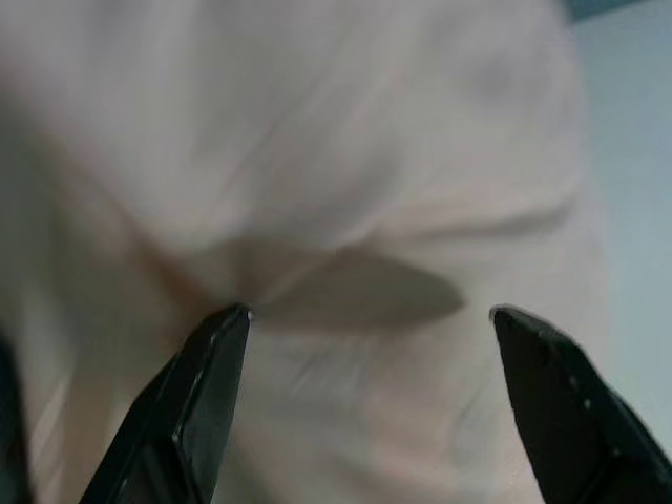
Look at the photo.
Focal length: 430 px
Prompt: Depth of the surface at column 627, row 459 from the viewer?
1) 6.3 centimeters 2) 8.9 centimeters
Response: 1)

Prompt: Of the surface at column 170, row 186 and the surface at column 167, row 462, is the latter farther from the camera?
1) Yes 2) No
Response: 2)

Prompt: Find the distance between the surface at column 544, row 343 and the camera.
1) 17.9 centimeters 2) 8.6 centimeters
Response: 2)

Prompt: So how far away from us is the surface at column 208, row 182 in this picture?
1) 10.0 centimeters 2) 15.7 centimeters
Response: 1)

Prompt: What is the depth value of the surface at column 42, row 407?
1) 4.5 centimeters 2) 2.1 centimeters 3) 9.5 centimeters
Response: 3)

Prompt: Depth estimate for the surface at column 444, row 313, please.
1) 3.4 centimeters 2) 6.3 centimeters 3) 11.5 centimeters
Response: 3)

